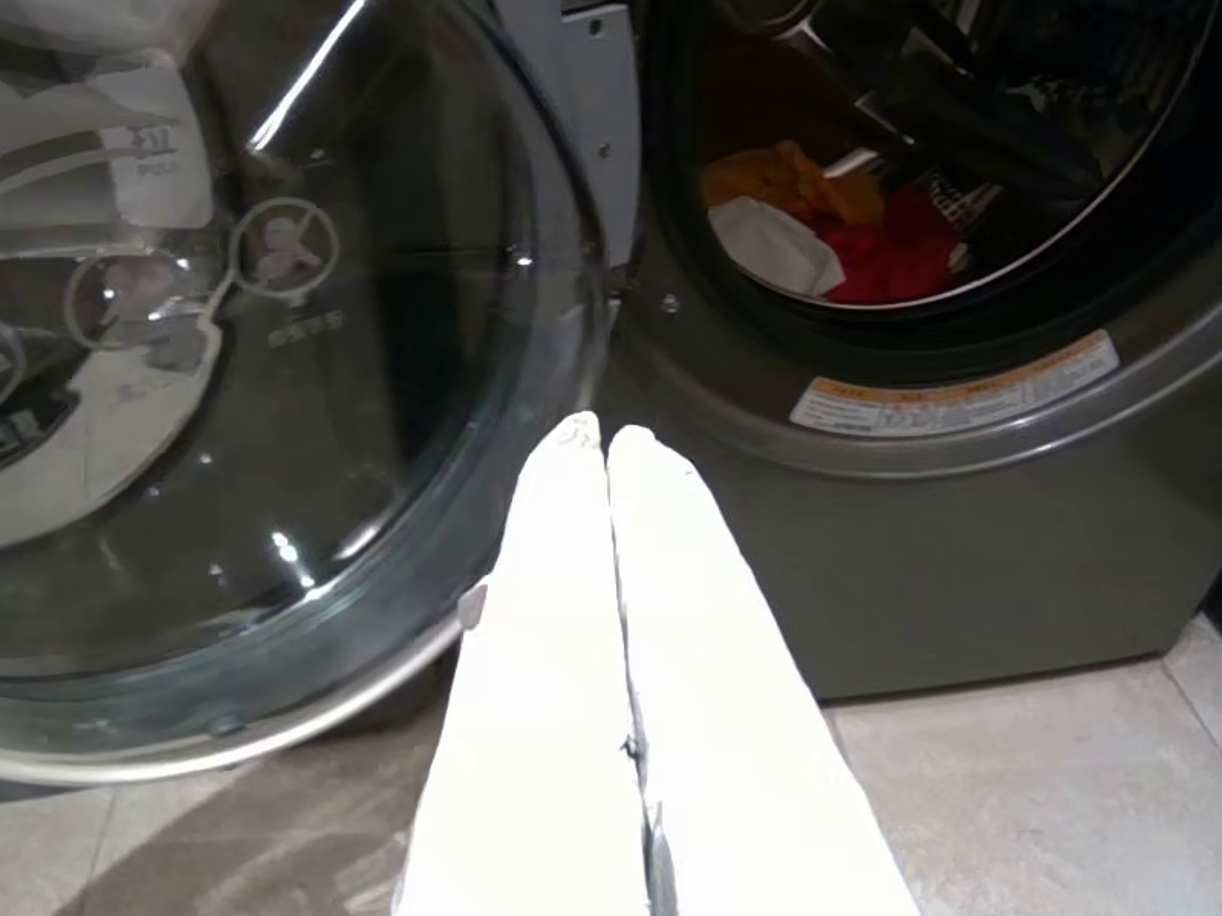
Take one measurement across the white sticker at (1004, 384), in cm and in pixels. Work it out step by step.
Physical span ~ 24.4 cm
Endpoints: (793, 420), (1119, 365)
Span in pixels = sqrt((1119 - 793)**2 + (420 - 365)**2) = 331 px
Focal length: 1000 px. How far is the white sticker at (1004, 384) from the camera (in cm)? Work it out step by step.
Distance from the camera = focal length * physical span / span in pixels = 1000 * 24.4 / 331 = 73.7 cm
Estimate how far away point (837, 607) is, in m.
0.83
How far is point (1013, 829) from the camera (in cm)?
83.5
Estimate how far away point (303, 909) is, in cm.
81.9
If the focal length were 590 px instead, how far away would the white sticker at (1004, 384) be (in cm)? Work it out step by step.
Distance from the camera = focal length * physical span / span in pixels = 590 * 24.4 / 331 = 43.5 cm
